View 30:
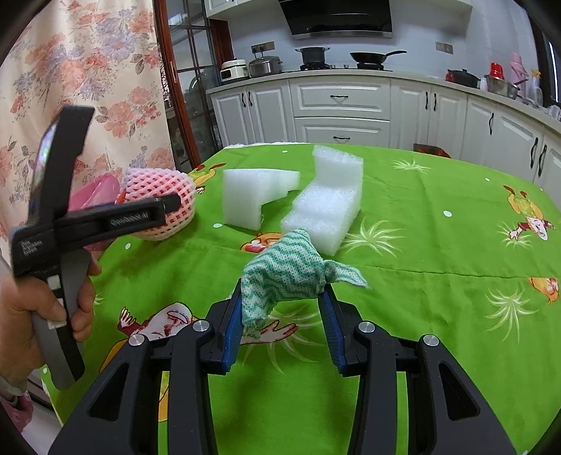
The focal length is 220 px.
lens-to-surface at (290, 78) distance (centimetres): 135
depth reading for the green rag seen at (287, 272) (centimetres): 10
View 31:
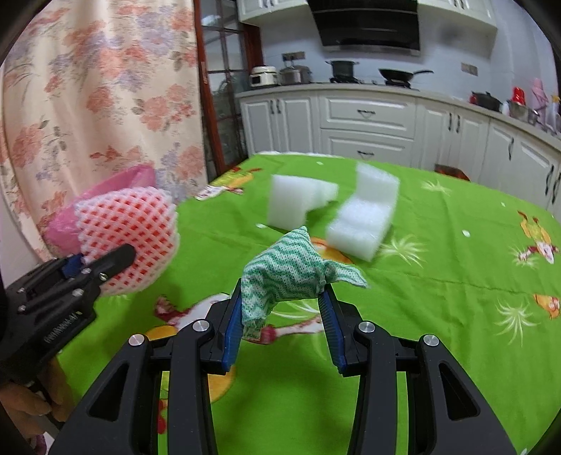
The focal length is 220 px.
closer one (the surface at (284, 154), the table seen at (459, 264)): table seen at (459, 264)
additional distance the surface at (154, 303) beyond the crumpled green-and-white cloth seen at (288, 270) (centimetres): 9
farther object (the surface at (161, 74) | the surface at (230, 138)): surface at (230, 138)
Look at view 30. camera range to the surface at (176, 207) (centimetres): 19
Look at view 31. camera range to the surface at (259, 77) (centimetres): 166
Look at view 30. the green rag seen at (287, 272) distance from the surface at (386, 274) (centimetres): 10
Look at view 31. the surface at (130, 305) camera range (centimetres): 19
